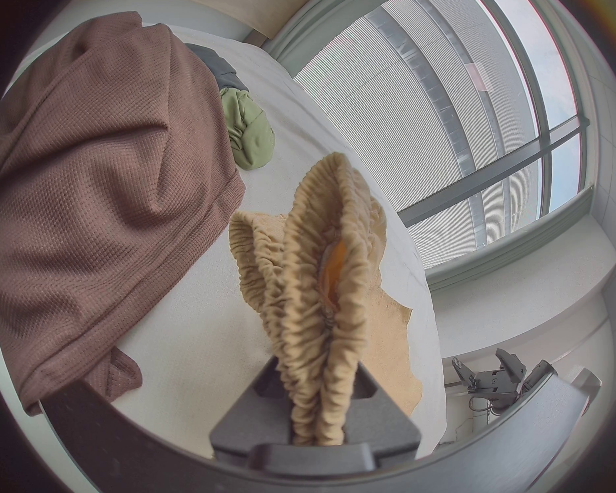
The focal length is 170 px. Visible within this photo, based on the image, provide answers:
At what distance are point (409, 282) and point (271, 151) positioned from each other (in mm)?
680

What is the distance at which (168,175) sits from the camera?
0.314ft

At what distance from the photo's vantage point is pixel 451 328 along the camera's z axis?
4.543 ft

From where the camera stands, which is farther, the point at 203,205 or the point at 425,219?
the point at 425,219

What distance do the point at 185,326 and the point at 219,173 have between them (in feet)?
0.486

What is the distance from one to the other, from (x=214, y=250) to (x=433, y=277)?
6.668 feet

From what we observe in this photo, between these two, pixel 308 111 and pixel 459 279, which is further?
pixel 459 279

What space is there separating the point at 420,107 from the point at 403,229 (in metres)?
0.837

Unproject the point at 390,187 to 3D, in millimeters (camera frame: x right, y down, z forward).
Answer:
(662, -474, 1246)

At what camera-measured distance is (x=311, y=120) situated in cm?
50.1

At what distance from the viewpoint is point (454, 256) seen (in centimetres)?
144.7

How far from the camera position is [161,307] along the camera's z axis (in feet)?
0.305

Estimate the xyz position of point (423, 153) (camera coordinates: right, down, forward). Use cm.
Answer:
(83.5, -67.9, 99.4)

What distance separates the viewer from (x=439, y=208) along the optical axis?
1.149m

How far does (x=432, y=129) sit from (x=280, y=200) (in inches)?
51.73

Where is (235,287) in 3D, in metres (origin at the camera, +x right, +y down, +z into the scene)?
(-0.064, 0.036, 0.142)

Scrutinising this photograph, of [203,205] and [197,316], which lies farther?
[203,205]

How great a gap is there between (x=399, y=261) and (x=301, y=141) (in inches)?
21.04

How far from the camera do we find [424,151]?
0.983 m

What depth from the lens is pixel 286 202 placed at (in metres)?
0.241

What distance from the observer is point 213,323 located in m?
0.116

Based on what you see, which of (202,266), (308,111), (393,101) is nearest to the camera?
(202,266)

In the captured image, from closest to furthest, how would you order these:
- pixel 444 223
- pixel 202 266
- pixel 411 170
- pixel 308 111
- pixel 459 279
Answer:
1. pixel 202 266
2. pixel 308 111
3. pixel 411 170
4. pixel 444 223
5. pixel 459 279
